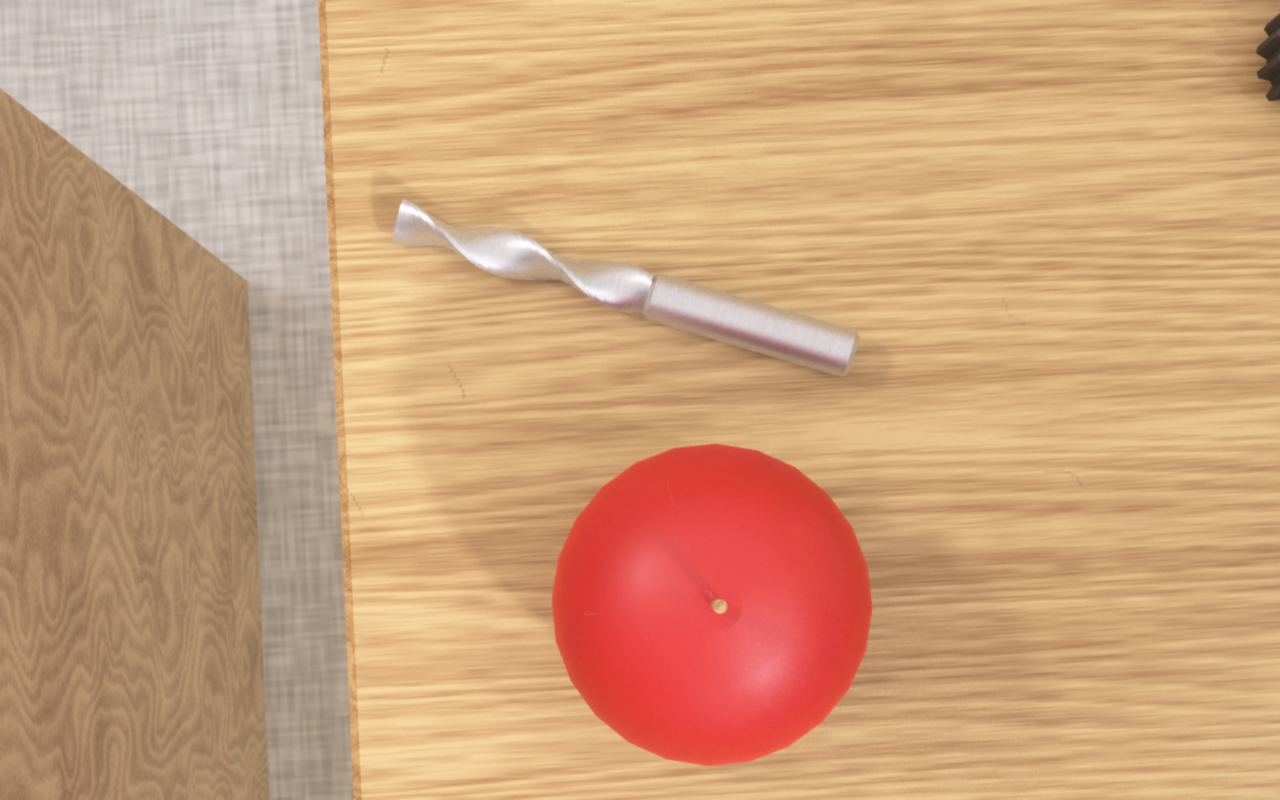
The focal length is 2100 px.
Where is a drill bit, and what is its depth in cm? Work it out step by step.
Location: (643, 293)
Opposite edges: (397, 221), (854, 355)
Span in pixels = sqrt((854 - 397)^2 + (355 - 221)^2) = 476 px
Real span ≈ 10.1 cm
Depth = focal length * real span / span in pixels = 2100 * 10.1 / 476 = 44.6 cm
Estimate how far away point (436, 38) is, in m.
0.458
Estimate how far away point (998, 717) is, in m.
0.447
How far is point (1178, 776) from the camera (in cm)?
44.6
